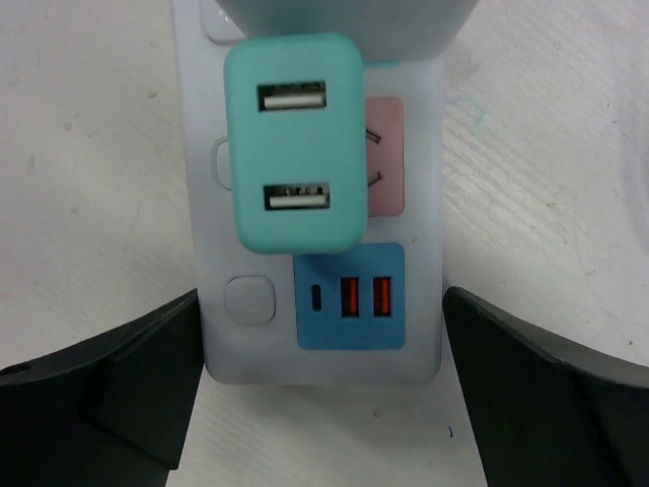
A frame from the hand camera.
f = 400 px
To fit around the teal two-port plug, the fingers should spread 26mm.
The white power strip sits 122mm from the camera.
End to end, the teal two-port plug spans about 41mm.
